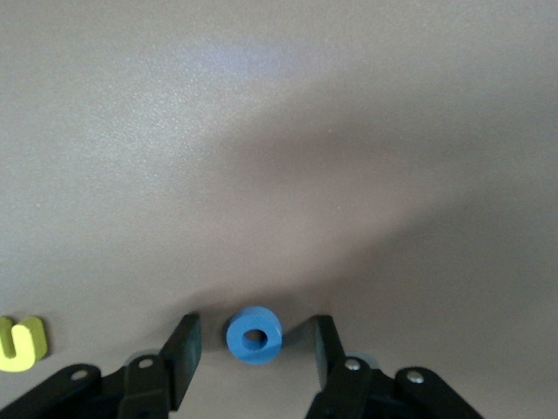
Input: Which of pixel (52, 340) or pixel (292, 30) is the shorter distance from the camera?
a. pixel (292, 30)
b. pixel (52, 340)
Output: a
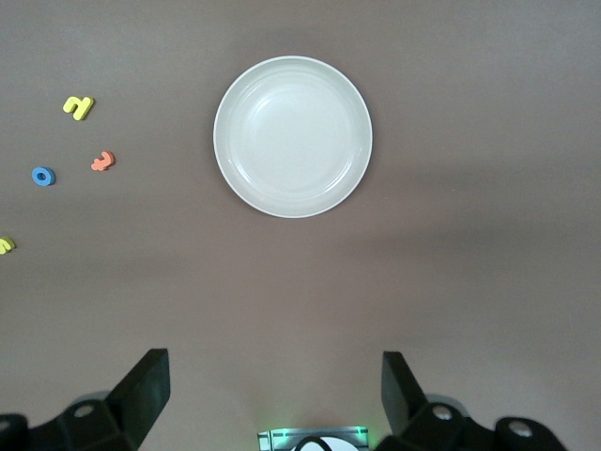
Input: Which of pixel (570, 394) or pixel (181, 206) is the shorter distance from the camera?
a. pixel (570, 394)
b. pixel (181, 206)
Output: b
